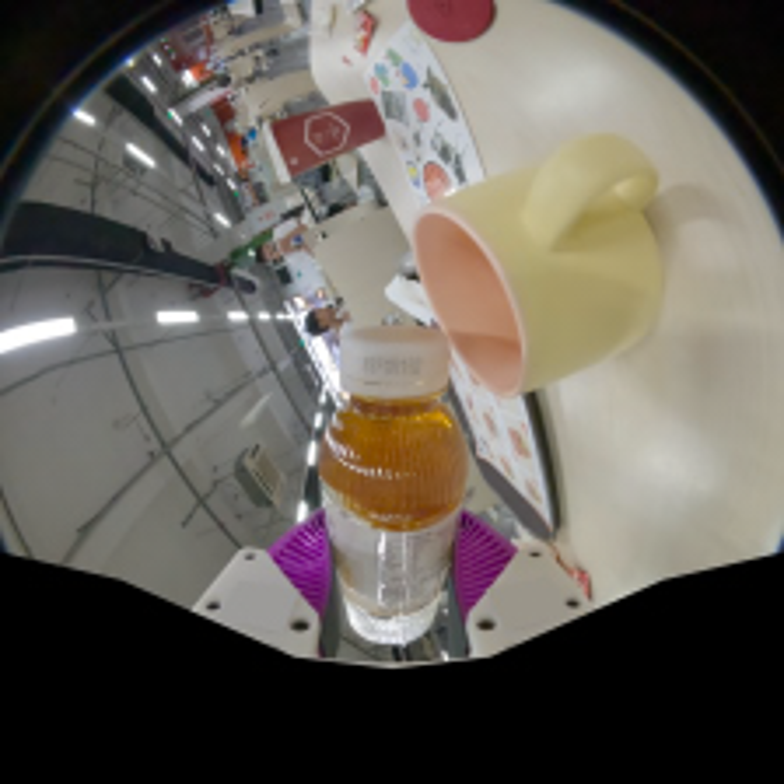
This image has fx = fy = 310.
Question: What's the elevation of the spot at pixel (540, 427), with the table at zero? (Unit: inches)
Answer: 0

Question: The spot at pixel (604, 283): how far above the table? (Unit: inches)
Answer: 2

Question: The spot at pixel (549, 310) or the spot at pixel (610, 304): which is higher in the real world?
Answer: spot at pixel (549, 310)

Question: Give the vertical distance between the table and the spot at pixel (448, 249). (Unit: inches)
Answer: 3

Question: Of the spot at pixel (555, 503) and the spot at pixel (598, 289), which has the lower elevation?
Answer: spot at pixel (555, 503)

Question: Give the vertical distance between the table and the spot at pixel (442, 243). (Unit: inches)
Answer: 3

